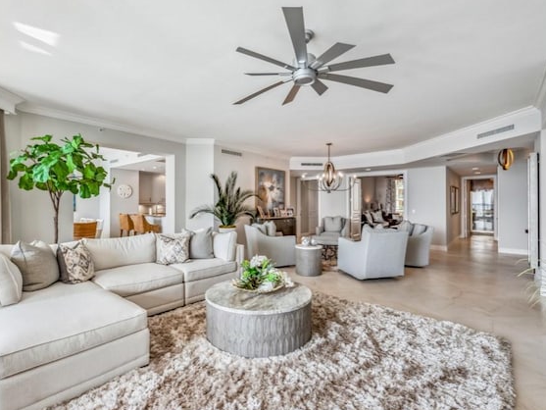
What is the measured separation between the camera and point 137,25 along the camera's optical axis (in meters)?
2.27

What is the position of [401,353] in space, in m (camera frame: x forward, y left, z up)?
(2.56, -1.09, -1.27)

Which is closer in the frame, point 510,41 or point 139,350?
point 139,350

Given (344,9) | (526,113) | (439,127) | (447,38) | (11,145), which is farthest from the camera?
(439,127)

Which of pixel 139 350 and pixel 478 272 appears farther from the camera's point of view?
pixel 478 272

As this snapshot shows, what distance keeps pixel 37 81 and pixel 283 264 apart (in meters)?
4.69

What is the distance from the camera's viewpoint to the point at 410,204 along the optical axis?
8860mm

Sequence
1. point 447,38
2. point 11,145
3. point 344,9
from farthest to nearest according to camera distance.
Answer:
point 11,145 > point 447,38 > point 344,9

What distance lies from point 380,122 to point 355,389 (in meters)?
4.34

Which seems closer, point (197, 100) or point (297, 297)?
point (297, 297)

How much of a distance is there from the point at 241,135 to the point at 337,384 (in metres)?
4.89

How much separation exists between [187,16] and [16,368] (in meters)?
2.60

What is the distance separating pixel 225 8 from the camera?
2088 mm

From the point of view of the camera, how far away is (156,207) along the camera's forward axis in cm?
1053

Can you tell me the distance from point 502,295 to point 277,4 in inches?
185

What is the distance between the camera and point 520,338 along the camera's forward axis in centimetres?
292

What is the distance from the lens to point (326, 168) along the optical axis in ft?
23.5

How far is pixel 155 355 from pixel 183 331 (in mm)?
458

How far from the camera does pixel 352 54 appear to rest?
2755mm

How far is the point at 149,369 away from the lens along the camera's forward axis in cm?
222

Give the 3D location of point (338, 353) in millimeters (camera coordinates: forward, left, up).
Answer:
(2514, -551, -1259)

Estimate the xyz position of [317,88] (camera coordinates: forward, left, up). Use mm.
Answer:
(2595, -385, 1030)

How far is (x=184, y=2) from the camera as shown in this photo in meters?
2.02
